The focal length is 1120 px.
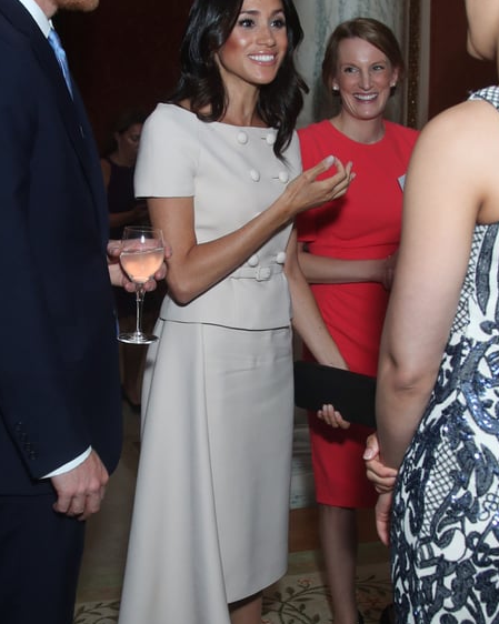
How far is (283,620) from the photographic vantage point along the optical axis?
11.6 ft

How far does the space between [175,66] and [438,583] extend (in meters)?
7.83

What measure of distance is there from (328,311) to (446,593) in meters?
1.66

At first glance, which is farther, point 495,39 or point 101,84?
point 101,84

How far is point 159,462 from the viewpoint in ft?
8.12

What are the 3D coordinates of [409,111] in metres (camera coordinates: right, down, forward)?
(0.83, -1.04, 5.82)

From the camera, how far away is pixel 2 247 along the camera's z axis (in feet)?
5.80

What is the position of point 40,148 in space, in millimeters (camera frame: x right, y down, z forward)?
(-342, -268, 1850)

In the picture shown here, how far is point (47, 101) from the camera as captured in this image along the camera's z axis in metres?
1.86

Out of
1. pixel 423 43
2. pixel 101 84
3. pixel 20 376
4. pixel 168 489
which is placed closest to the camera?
pixel 20 376

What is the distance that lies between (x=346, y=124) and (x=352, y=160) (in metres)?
0.11

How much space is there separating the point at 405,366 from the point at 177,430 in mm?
969

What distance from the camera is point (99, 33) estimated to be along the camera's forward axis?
33.1ft

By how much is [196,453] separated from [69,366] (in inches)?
24.9

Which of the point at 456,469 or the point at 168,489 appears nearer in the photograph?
the point at 456,469

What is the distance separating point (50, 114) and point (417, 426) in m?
0.79

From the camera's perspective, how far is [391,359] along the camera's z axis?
5.34 feet

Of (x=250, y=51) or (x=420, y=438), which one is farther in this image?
(x=250, y=51)

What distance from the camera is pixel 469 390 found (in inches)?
61.2

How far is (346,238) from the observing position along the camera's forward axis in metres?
3.17

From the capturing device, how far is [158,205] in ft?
7.99

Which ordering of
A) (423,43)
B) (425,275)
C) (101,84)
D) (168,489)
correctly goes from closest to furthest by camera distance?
(425,275) < (168,489) < (423,43) < (101,84)

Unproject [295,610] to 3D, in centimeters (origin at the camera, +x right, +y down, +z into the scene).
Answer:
(15, 98, 361)
